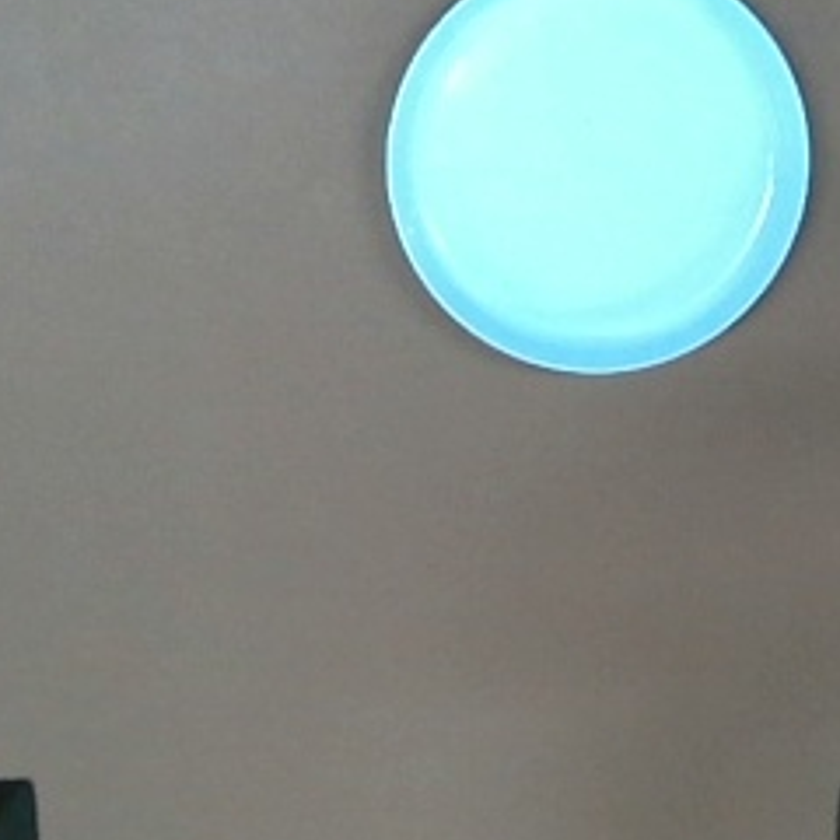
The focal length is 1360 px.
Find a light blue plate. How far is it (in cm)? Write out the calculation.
Location: (600, 117)
Opposite edges: (386, 161), (806, 161)
Span in pixels = 806 - 386 = 420 px
Real span ≈ 18.6 cm
Distance from the camera = focal length * real span / span in pixels = 1360 * 18.6 / 420 = 60.2 cm
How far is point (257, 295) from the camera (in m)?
0.63
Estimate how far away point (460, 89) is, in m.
0.60
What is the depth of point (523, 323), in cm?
62.2
